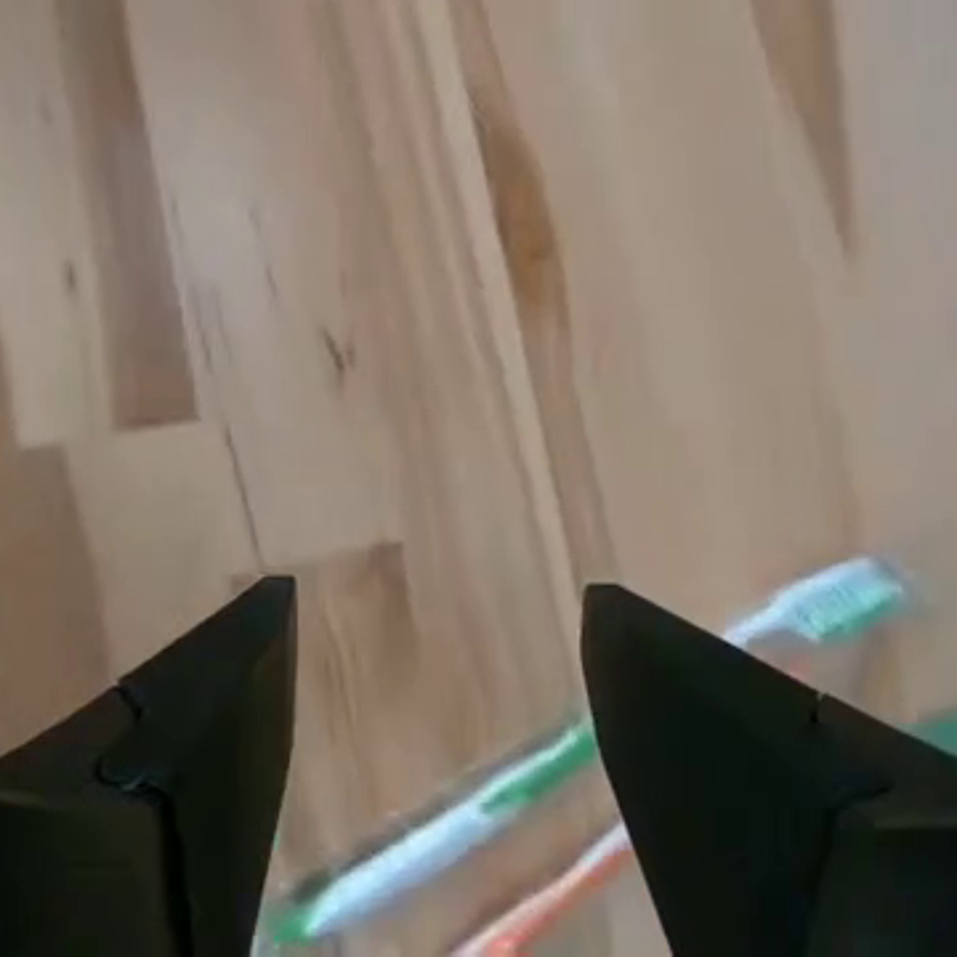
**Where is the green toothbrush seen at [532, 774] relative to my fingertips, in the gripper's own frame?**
Right: 3.1 cm, then down: 8.9 cm, then forward: 8.4 cm

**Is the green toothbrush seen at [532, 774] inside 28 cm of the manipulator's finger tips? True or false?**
True

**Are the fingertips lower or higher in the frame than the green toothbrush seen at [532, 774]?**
Higher

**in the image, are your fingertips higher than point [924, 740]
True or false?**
True

